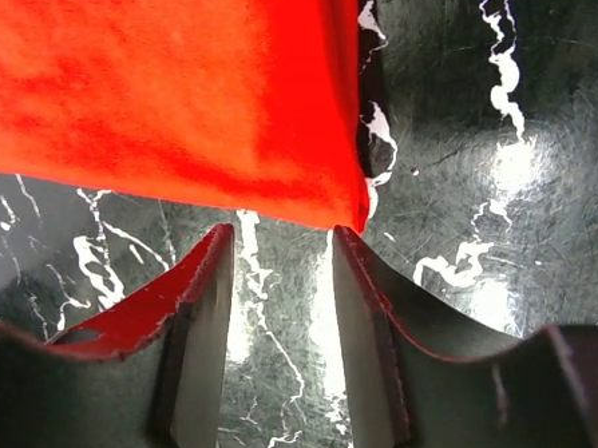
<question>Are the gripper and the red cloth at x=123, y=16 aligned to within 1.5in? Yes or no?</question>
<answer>No.</answer>
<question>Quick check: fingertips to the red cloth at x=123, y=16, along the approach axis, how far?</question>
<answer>6.5cm.</answer>
